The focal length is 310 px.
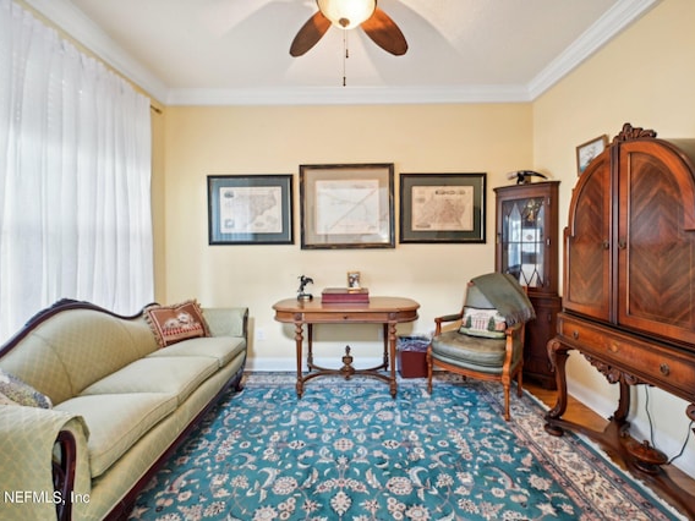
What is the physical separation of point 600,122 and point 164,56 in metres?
3.52

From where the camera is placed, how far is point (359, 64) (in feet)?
8.74

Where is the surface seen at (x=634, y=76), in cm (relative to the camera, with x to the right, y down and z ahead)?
(193, -124, 209)

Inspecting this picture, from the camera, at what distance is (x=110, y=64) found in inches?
95.7

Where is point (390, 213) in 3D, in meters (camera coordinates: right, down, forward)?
(0.44, -0.48, 3.17)

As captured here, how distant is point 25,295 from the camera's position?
171 centimetres

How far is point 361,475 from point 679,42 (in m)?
3.09

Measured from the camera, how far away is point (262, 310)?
324cm

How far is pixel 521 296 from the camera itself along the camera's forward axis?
99.5 inches

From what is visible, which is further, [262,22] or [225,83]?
[225,83]

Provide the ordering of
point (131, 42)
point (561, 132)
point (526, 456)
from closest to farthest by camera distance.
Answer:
point (526, 456) < point (131, 42) < point (561, 132)

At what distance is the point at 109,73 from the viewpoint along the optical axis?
2328mm

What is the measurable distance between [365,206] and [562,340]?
200 centimetres

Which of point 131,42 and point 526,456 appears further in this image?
point 131,42

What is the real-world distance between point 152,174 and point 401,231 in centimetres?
253

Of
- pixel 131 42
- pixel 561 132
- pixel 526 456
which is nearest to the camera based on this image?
pixel 526 456

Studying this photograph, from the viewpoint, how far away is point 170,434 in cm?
166

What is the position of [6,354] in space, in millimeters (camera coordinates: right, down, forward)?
(-1701, 467, 1533)

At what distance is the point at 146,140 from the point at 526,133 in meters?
3.66

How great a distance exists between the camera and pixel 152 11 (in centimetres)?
204

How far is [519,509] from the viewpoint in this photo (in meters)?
1.50

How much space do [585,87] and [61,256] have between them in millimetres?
4023
